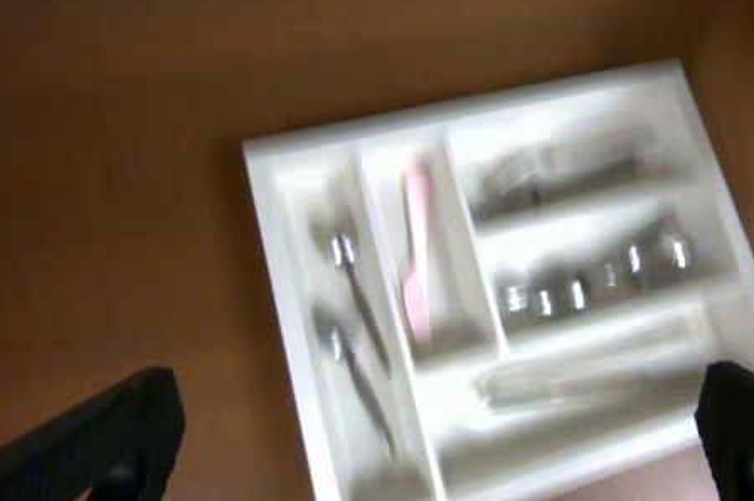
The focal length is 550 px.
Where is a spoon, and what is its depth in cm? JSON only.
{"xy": [335, 340], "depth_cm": 48.7}
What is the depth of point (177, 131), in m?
0.514
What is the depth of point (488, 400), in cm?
48.8
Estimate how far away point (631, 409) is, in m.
0.500
